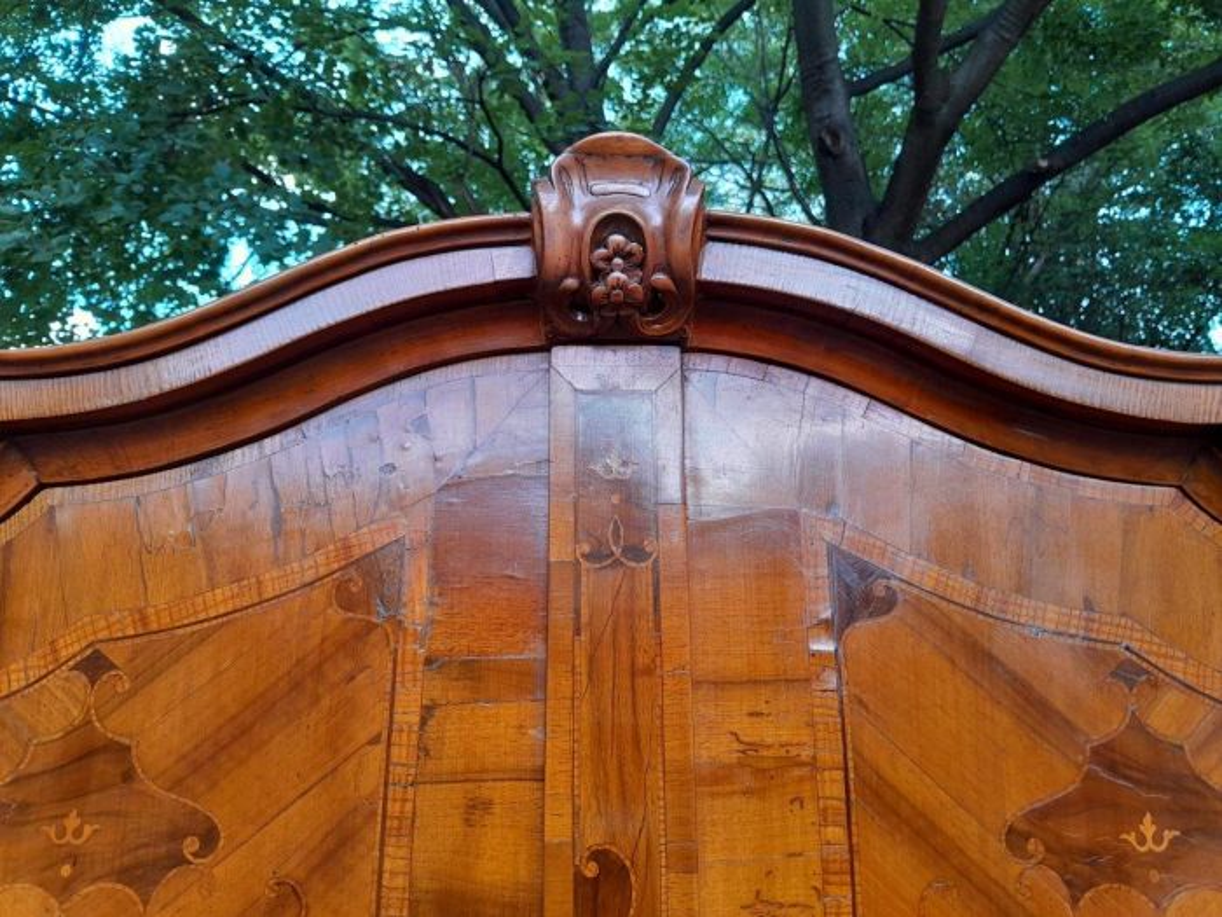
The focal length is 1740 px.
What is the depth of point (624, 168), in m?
1.486
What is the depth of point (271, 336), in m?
1.492
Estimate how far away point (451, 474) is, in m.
1.502
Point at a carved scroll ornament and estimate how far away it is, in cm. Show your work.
Pixel: (617, 240)
Edges: (613, 337), (622, 133)
Size in the image = sqrt((622 - 613)^2 + (337 - 133)^2) = 204 px
True size ≈ 17.3 cm
Depth = focal length * true size / size in the image = 1740 * 17.3 / 204 = 147.6 cm
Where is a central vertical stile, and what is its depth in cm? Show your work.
Pixel: (618, 636)
Edges: (618, 348), (618, 914)
Size in the image = 914 - 348 = 566 px
True size ≈ 47.1 cm
Depth = focal length * true size / size in the image = 1740 * 47.1 / 566 = 144.8 cm
